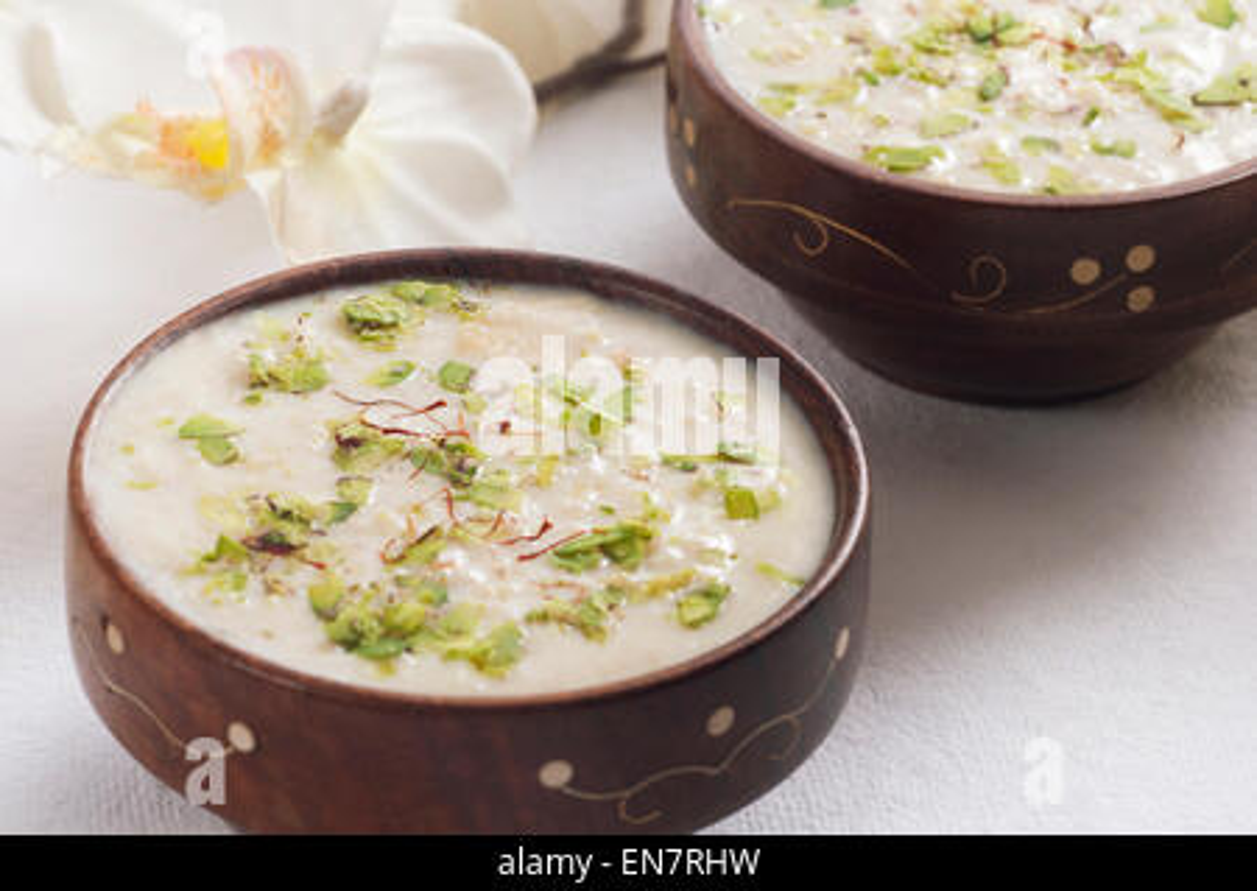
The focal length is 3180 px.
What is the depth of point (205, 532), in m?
0.442
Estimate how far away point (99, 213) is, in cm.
59.2
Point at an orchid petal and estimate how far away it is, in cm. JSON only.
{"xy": [414, 152], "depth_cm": 56.8}
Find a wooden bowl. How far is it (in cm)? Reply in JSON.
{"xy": [476, 738], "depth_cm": 41.2}
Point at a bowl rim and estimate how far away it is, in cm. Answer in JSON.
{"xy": [487, 272], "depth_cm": 49.9}
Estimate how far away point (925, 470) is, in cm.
53.8
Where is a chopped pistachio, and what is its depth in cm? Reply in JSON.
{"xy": [604, 548], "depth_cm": 44.5}
